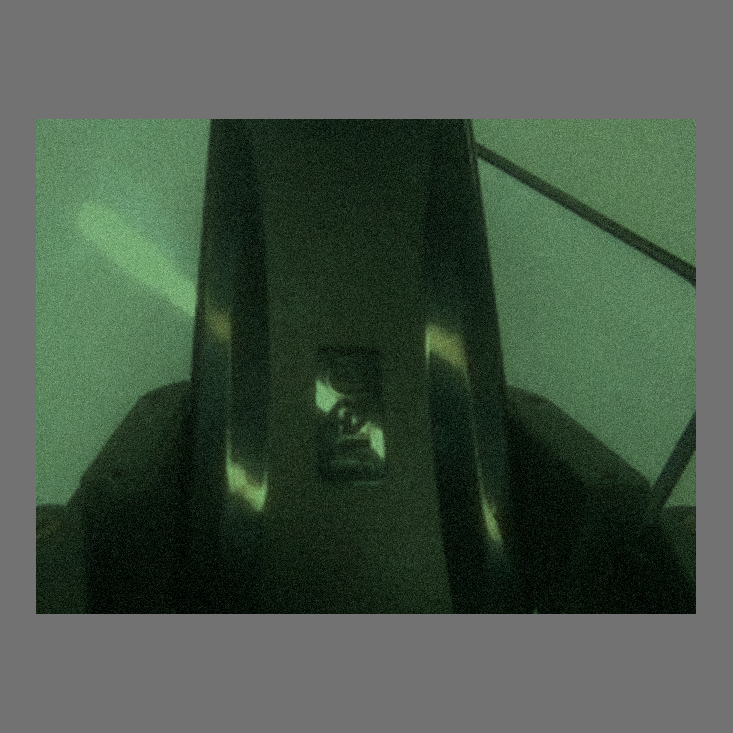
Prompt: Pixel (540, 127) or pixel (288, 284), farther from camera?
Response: Pixel (540, 127)

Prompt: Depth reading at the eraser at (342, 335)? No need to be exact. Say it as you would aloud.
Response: Eighty millimetres

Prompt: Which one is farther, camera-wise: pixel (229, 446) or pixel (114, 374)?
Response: Pixel (114, 374)

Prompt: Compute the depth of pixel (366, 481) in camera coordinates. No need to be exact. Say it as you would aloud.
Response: Seventy-five millimetres

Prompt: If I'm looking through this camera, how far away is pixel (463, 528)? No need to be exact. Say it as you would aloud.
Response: Seventy-four millimetres

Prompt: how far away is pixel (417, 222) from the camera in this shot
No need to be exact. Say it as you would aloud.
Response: Eighty-seven millimetres

